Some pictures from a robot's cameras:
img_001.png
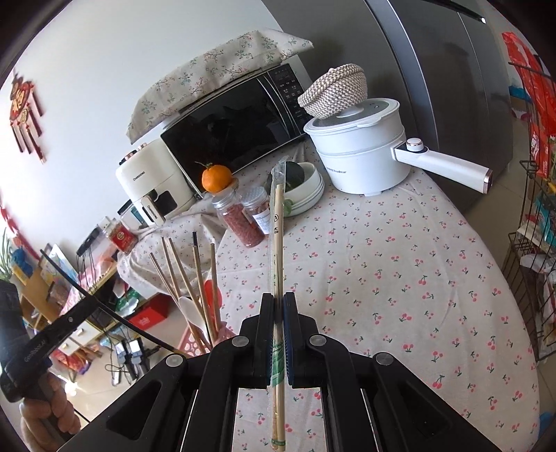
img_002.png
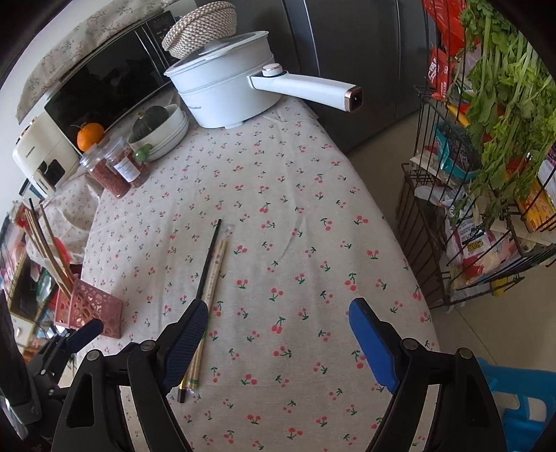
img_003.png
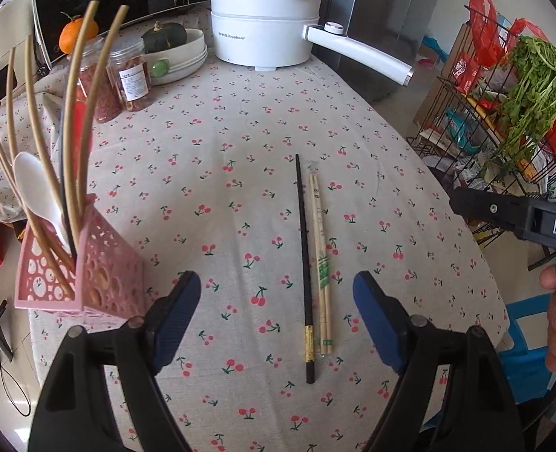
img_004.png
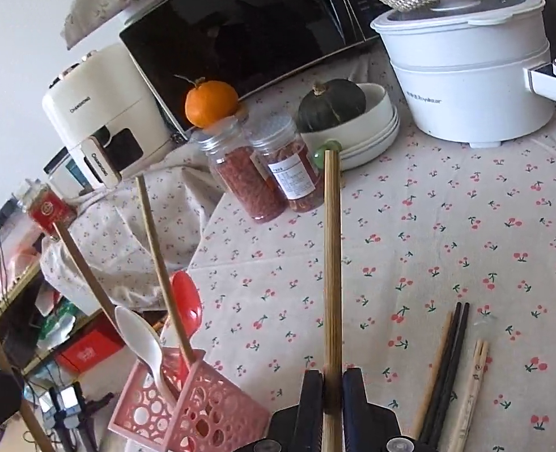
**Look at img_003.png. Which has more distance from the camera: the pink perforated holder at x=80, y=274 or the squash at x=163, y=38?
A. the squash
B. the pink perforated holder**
A

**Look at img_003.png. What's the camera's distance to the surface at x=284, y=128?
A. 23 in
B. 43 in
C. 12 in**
C

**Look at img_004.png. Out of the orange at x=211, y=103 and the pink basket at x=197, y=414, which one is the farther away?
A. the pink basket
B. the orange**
B

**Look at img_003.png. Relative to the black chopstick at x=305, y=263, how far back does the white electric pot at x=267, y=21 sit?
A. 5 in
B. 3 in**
B

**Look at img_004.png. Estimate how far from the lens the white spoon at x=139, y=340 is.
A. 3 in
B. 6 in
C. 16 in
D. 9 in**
D

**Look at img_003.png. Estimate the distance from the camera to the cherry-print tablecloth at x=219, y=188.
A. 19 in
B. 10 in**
B

